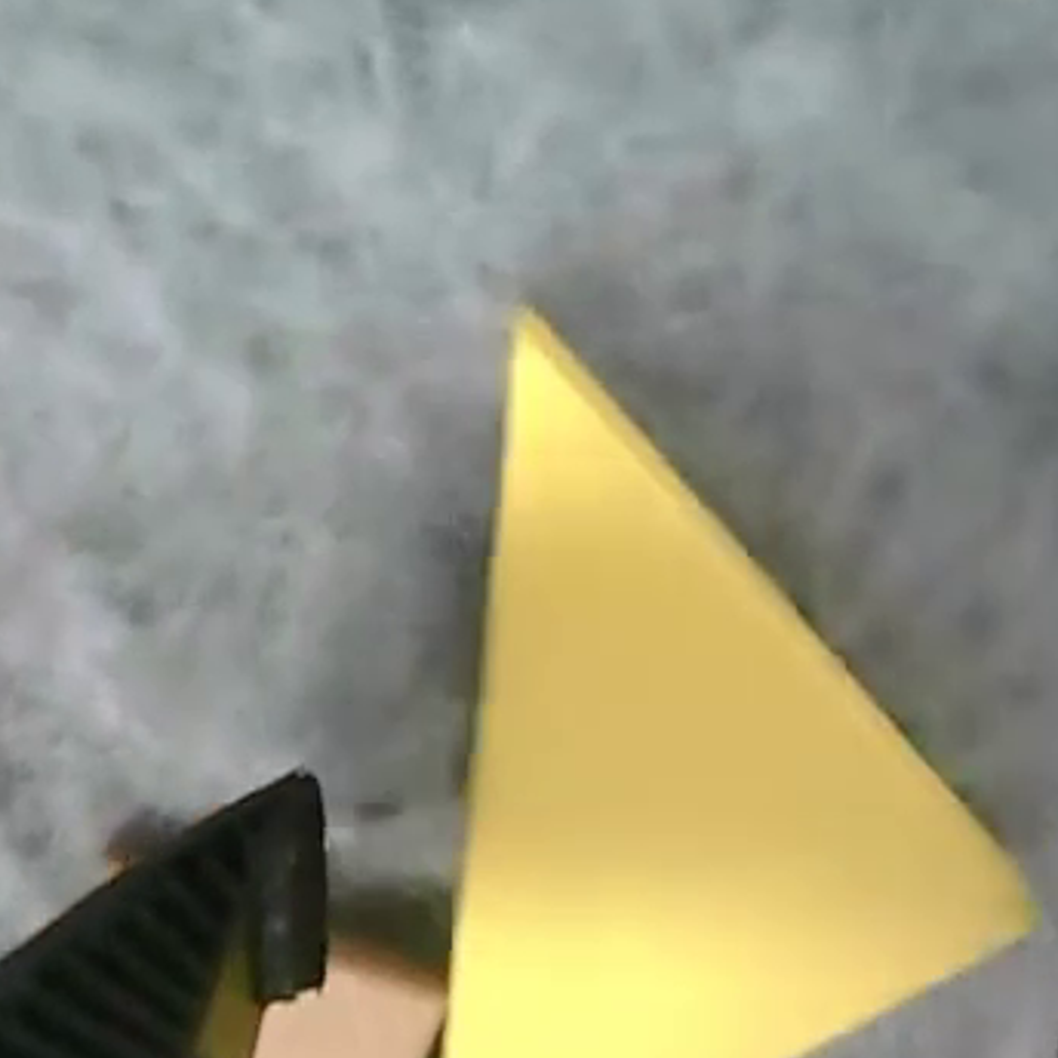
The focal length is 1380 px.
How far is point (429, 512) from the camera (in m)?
0.116
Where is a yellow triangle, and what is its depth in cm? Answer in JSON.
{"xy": [681, 702], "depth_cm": 11.2}
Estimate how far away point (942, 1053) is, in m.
0.139
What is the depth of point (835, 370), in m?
0.109
